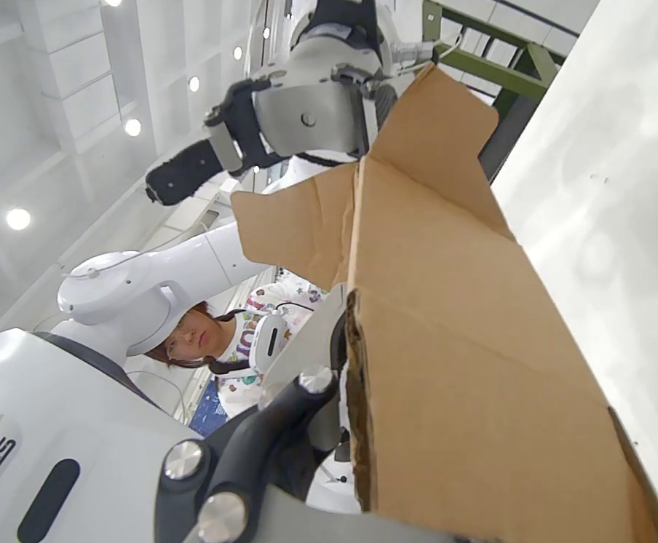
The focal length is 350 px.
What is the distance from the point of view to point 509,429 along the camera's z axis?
0.068 metres

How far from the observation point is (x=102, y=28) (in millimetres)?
4124

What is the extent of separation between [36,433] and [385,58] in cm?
41.6

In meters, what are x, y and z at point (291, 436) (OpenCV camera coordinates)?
(-0.008, 0.035, 0.075)

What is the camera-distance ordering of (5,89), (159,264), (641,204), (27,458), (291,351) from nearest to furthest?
(291,351), (641,204), (27,458), (159,264), (5,89)

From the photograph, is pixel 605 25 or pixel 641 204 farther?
pixel 605 25

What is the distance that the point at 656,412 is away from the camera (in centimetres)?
18.0

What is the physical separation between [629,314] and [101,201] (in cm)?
576.1

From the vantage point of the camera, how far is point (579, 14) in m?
0.981

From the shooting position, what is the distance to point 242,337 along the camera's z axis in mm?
974

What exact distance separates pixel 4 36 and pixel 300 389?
207.02 inches

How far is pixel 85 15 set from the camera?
3.895m

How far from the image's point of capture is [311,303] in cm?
97.6

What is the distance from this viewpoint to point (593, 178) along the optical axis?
28.5cm

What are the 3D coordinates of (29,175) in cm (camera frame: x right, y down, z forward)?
(-335.2, -108.0, 404.7)

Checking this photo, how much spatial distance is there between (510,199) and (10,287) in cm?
538.2

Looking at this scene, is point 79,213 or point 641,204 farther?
point 79,213

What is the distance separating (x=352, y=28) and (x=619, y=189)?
0.788 feet

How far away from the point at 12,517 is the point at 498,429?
0.393 metres

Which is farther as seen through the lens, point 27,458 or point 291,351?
point 27,458

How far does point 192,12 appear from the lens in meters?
4.832

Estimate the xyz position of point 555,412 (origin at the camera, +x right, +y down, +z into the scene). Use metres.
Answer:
(0.055, 0.034, 0.076)

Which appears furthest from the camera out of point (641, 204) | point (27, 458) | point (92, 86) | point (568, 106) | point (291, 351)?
point (92, 86)
